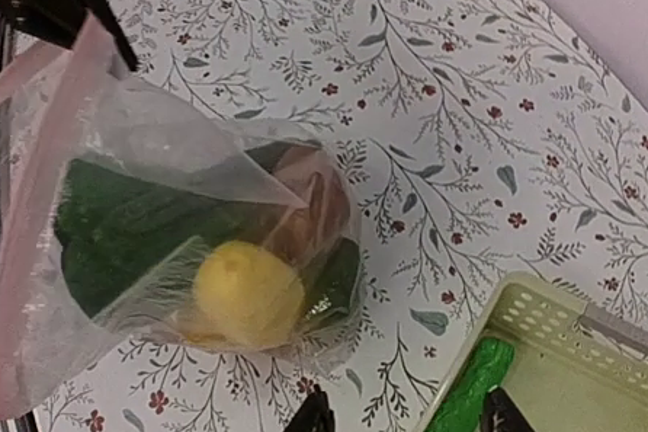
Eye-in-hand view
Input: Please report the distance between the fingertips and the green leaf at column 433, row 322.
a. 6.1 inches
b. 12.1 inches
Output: b. 12.1 inches
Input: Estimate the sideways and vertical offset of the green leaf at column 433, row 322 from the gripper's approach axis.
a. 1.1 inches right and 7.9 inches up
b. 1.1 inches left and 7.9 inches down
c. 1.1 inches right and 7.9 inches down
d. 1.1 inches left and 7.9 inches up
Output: c. 1.1 inches right and 7.9 inches down
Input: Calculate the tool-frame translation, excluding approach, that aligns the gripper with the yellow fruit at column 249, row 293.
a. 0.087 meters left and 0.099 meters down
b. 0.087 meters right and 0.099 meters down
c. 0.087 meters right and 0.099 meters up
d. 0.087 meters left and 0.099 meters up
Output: a. 0.087 meters left and 0.099 meters down
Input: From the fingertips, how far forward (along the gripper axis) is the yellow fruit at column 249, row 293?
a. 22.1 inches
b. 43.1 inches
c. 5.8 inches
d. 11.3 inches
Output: c. 5.8 inches
